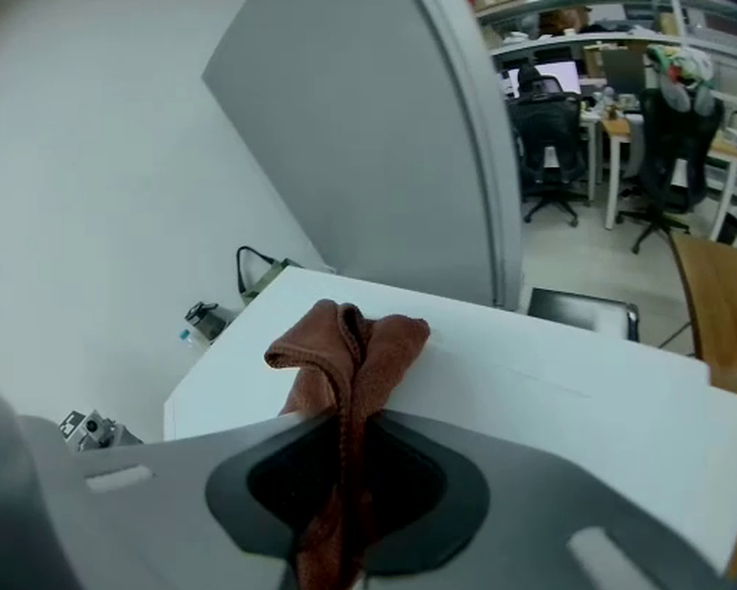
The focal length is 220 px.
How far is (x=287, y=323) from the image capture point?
0.760ft

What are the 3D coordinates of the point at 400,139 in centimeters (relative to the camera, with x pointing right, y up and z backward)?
(5.7, 27.1, -33.4)

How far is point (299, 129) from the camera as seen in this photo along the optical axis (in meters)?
0.39

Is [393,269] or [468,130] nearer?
[468,130]

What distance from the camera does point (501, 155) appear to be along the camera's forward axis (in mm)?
268

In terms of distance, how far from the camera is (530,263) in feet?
4.62

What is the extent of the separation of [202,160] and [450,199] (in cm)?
68.8

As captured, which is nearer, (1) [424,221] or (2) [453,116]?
(2) [453,116]

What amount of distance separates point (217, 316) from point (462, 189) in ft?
2.34

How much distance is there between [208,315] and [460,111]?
2.430 ft

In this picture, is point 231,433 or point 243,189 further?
point 243,189

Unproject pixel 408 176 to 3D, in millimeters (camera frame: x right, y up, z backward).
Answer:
(77, 224, -383)

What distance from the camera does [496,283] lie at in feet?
1.53

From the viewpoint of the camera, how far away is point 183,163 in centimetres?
45.6

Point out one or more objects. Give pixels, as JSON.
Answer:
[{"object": "cloth", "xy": [348, 348]}]

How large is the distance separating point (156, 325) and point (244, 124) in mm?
609

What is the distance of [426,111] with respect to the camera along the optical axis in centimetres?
28.2

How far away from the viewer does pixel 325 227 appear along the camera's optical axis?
592mm
